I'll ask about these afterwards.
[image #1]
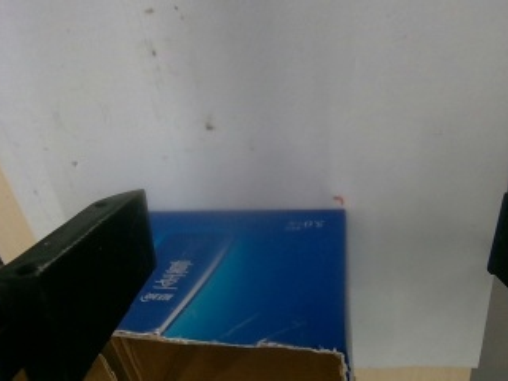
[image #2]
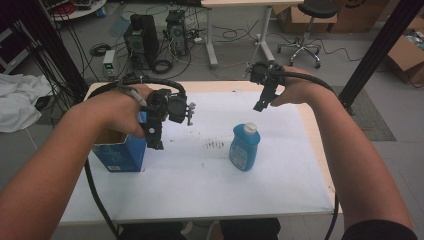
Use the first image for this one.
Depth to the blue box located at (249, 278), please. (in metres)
0.246 m
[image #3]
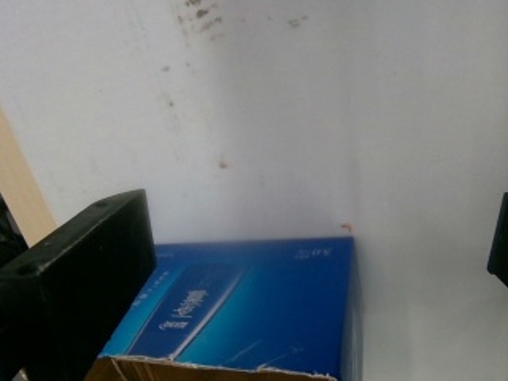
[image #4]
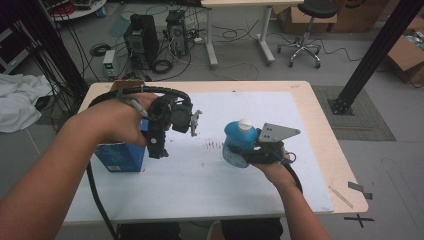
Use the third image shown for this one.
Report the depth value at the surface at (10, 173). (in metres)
0.447 m
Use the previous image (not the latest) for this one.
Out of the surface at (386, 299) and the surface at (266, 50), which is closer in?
The surface at (266, 50)
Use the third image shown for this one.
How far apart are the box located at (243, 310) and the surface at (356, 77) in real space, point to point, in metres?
0.207 m
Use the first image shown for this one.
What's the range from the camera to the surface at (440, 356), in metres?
0.373 m
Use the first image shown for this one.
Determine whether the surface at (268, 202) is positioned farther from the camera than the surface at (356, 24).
Yes
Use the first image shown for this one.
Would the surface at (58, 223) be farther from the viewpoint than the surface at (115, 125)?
Yes
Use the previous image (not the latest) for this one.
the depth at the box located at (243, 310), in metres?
0.262 m
